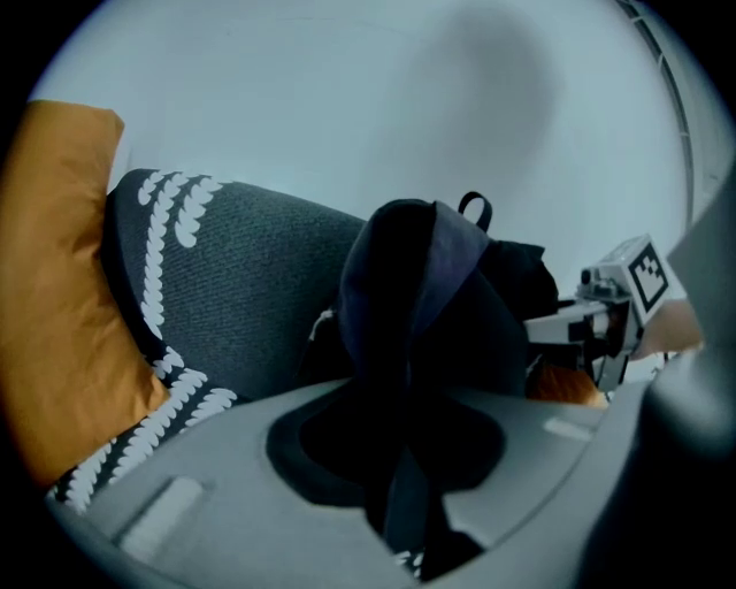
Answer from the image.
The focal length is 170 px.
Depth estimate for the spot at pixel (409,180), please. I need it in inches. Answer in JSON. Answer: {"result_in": 20.6}
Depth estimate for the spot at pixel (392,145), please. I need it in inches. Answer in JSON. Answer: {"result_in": 19.0}
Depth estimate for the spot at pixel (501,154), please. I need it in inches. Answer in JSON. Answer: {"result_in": 18.9}
